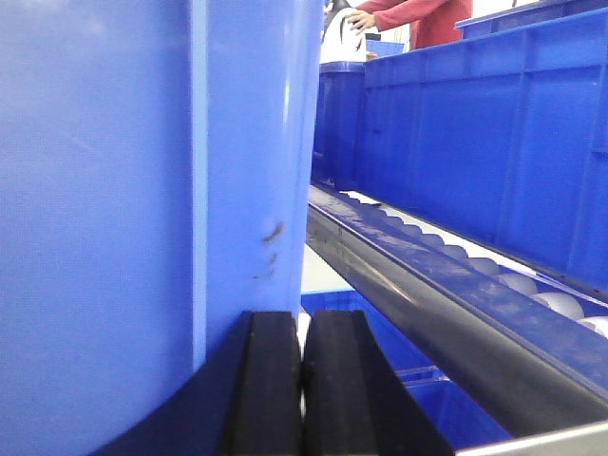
**Question:** Give me the depth of point (152, 423). (in centimeters)
**Answer:** 7.3 cm

**Question:** Find the depth of point (101, 308). (in centimeters)
**Answer:** 9.7 cm

**Question:** What is the distance between the camera and point (542, 425), in centimeters?
**Answer:** 20.3 cm

**Question:** Tell me if point (436, 197) is beyond 61 cm from the camera.
**Answer:** No

**Question:** Compute the depth of point (128, 313) in camera coordinates. (in centimeters)
**Answer:** 9.9 cm

